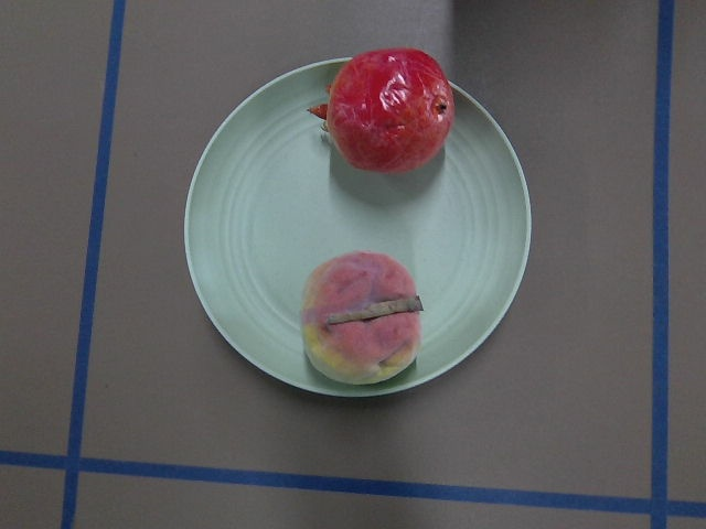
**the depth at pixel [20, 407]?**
14.8 inches

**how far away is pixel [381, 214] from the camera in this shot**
14.2 inches

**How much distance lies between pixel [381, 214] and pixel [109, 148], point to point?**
8.4 inches

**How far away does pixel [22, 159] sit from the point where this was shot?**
15.5 inches

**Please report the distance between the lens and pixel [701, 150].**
13.8 inches

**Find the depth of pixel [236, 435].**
14.2 inches

